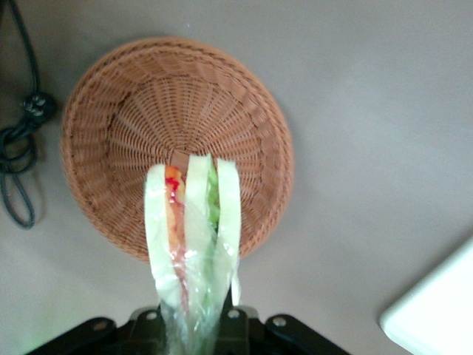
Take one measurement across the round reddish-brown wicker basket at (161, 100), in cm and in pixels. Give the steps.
Real size ≈ 28.6 cm
Edges: (62, 154), (291, 142)
Size in pixels = √((291 - 62)² + (154 - 142)²) = 229 px
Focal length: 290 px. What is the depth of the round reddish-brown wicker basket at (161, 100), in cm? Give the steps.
Depth = focal length × real size / size in pixels = 290 × 28.6 / 229 = 36.2 cm
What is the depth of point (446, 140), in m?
0.355
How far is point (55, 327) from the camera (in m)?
0.534
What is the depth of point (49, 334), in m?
0.543
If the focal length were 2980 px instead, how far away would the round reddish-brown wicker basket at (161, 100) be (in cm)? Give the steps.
Depth = focal length × real size / size in pixels = 2980 × 28.6 / 229 = 372.2 cm
